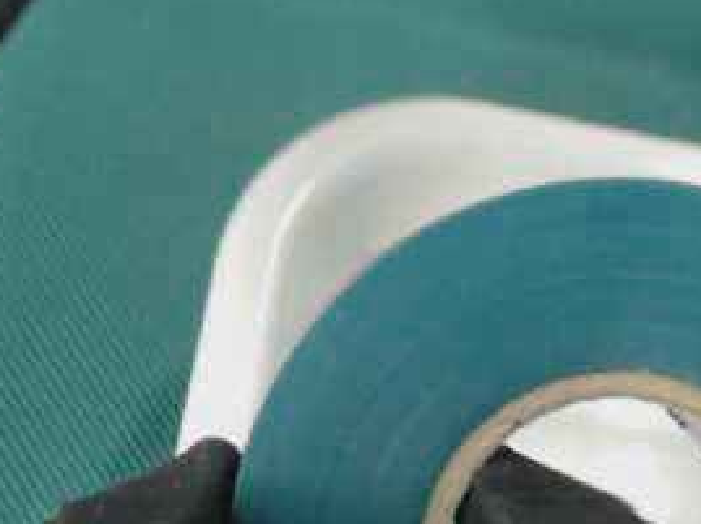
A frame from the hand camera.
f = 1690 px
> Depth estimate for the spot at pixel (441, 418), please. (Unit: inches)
about 5.2 inches
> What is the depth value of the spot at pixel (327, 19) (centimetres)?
about 29.6 centimetres
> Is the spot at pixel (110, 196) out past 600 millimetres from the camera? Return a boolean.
false
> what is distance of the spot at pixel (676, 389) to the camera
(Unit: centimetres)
about 13.2 centimetres
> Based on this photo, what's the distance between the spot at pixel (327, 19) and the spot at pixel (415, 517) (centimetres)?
about 17.7 centimetres
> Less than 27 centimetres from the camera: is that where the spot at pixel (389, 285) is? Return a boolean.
true
